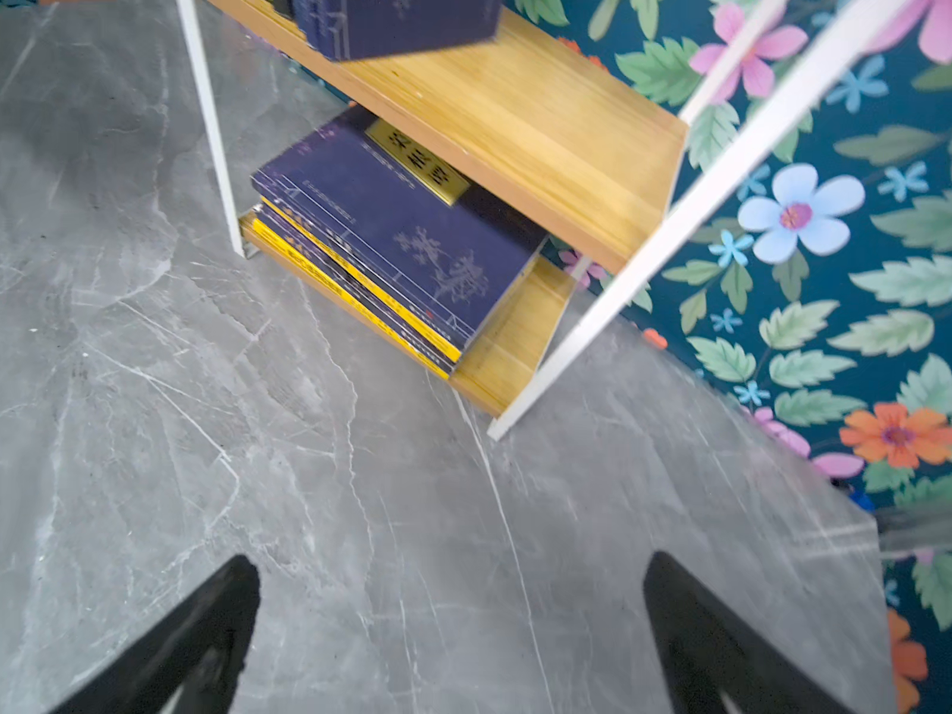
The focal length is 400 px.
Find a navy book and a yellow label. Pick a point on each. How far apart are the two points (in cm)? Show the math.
Navy book: at (435, 244), depth ~ 31.6 cm
Yellow label: at (442, 179), depth ~ 34.3 cm
Gap across the image ~ 5.8 cm
Depth gap = 34.3 - 31.6 = 2.7 cm
Distance = sqrt(gap across the image**2 + depth gap**2) = sqrt(5.8**2 + 2.7**2) = 6.4 cm
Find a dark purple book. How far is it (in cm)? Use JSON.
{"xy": [368, 28], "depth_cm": 20.8}
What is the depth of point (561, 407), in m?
0.40
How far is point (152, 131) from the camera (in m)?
0.42
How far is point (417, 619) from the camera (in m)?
0.28
